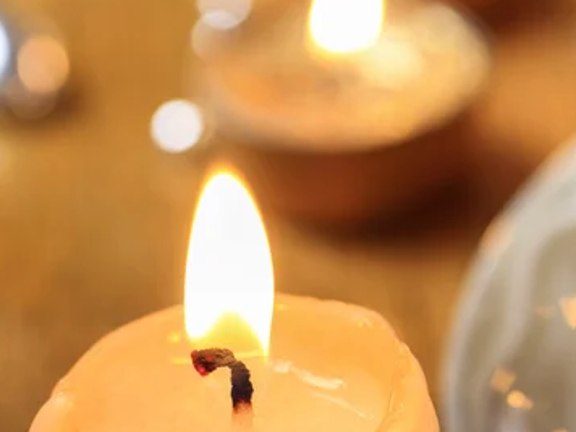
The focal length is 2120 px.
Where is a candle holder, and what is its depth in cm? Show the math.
Position in the image: (347, 105)
Opposite edges: (207, 109), (476, 99)
Size in pixels = √((476 − 207)² + (109 − 99)²) = 269 px
Real size ≈ 5.7 cm
Depth = focal length × real size / size in pixels = 2120 × 5.7 / 269 = 44.9 cm
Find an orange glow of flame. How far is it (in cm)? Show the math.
Position in the image: (228, 269)
Opposite edges: (224, 170), (232, 348)
Size in pixels = √((232 − 224)² + (348 − 170)²) = 178 px
Real size ≈ 2.3 cm
Depth = focal length × real size / size in pixels = 2120 × 2.3 / 178 = 27.4 cm
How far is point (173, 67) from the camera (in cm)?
51.0
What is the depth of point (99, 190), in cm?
46.2
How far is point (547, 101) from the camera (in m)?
0.493
